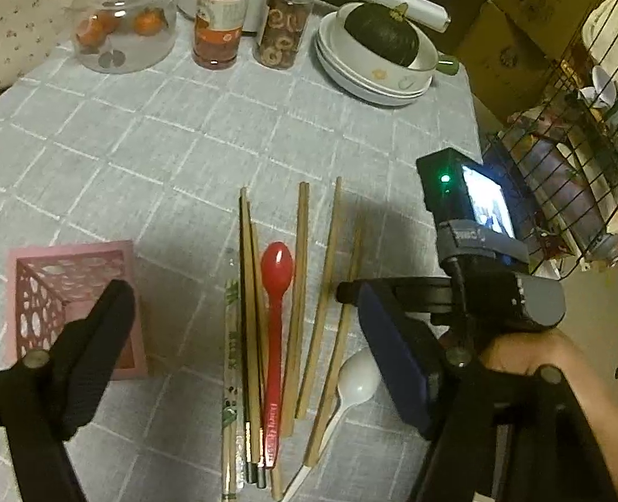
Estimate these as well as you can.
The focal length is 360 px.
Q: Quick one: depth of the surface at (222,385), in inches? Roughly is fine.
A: I'd estimate 10 inches.
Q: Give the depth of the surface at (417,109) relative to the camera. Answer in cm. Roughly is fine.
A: Looks like 47 centimeters.
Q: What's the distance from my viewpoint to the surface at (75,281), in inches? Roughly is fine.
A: I'd estimate 8 inches.
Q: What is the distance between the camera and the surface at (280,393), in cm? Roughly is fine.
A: That's 27 centimeters.
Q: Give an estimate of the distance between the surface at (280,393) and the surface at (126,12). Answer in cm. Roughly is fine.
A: 40 centimeters or so.
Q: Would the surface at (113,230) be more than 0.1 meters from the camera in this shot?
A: yes
